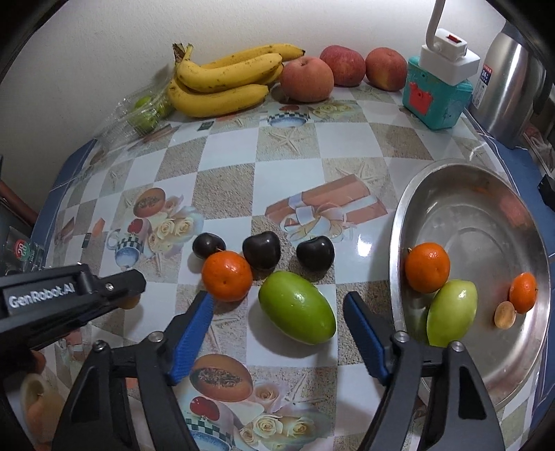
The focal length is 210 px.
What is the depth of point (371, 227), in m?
0.160
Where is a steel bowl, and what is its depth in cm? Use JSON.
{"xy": [457, 205], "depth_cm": 15.0}
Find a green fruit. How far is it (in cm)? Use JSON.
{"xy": [293, 304], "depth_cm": 11.8}
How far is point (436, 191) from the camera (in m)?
0.147
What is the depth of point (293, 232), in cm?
17.0
